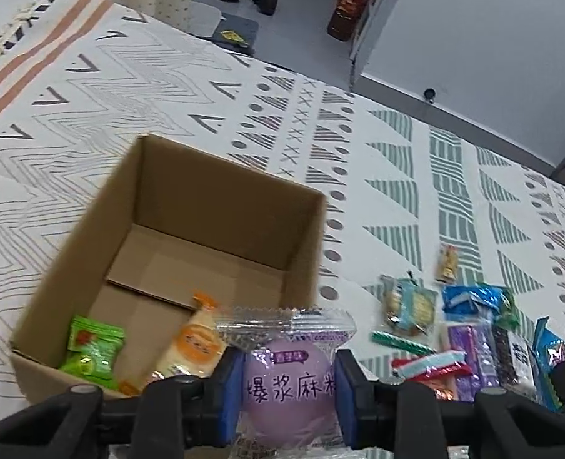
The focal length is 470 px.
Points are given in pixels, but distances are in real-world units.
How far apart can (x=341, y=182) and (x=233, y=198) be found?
0.201 m

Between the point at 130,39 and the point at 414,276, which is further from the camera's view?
the point at 130,39

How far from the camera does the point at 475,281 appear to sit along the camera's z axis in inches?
19.48

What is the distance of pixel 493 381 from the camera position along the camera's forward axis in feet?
1.209

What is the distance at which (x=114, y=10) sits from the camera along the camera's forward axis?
0.647 metres

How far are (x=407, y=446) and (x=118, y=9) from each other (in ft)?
2.473

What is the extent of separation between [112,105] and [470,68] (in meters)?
1.389

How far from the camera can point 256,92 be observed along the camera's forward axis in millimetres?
623

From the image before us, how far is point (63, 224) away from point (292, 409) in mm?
325

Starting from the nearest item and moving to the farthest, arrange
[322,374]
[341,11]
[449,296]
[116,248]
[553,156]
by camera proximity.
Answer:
[322,374], [116,248], [449,296], [553,156], [341,11]

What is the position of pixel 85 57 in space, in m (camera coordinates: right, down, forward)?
(-0.271, -0.237, 0.569)

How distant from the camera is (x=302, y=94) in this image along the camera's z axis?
0.647 m

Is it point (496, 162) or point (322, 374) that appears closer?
point (322, 374)

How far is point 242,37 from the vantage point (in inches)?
66.16

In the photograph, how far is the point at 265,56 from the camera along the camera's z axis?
5.393 feet

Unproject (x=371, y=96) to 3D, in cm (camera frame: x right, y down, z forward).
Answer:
(32.7, -49.2, 165.1)

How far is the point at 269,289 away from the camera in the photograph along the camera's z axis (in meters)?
0.390

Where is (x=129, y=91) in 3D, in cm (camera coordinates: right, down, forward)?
(-19.5, -17.6, 55.2)

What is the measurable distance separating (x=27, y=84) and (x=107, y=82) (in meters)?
0.107

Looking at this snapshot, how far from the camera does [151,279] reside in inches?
14.31

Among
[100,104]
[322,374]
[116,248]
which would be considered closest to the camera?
[322,374]

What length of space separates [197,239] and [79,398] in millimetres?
317

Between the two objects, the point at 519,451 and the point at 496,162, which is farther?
the point at 496,162
